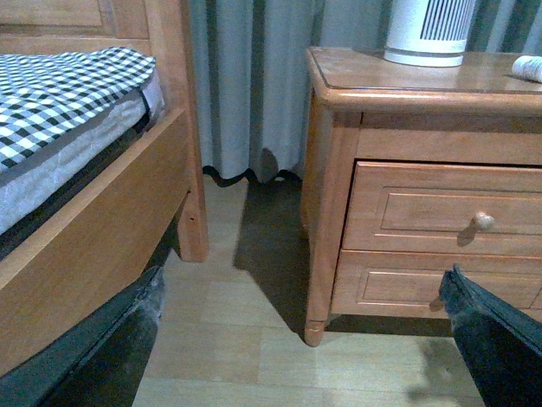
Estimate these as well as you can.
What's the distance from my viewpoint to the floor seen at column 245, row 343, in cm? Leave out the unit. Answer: 65.9
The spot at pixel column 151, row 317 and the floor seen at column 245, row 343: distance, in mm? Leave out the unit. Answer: 618
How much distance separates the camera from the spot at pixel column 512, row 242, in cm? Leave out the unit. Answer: 48.5
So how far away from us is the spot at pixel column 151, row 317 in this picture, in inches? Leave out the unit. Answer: 3.5
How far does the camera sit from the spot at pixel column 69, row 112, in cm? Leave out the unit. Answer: 35.2
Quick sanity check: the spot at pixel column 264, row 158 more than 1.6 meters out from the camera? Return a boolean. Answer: False
